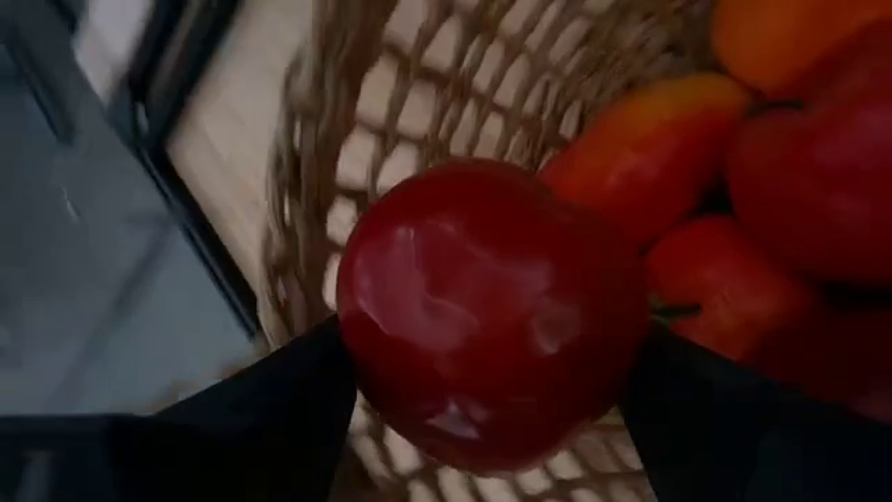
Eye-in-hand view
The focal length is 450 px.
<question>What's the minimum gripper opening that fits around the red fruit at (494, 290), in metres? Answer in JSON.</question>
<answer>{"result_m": 0.058}</answer>
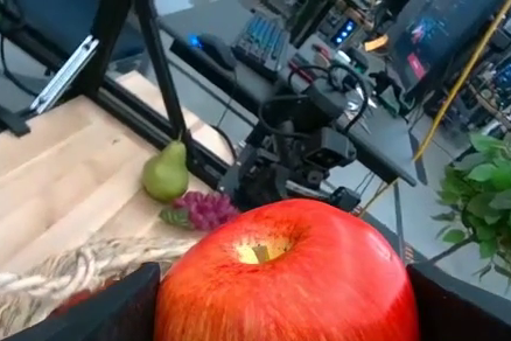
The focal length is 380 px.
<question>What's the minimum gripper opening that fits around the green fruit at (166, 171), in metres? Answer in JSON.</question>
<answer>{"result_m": 0.070}</answer>
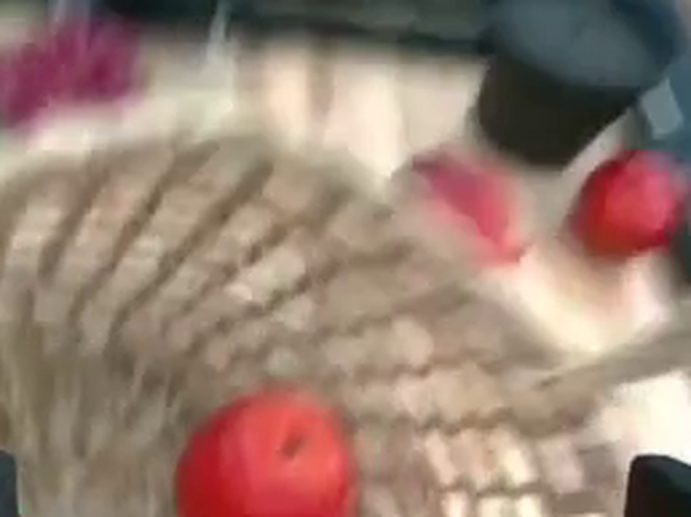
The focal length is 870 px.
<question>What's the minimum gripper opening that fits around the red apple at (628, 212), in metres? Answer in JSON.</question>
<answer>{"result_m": 0.065}</answer>
